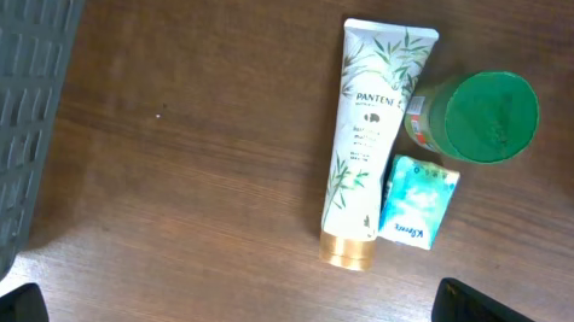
1. In a list sorted by increasing x-coordinate, would an object exactly at the image centre come after or before the pale green pouch?
before
2. Would turning the camera right swing it toward or away from the tube?
toward
3. If this image loads line by line from the top down, which of the green-lidded jar or the pale green pouch appears on screen first?
the green-lidded jar
4. If your eyes travel down the frame, which of the green-lidded jar or the tube is the final one they meet?
the green-lidded jar
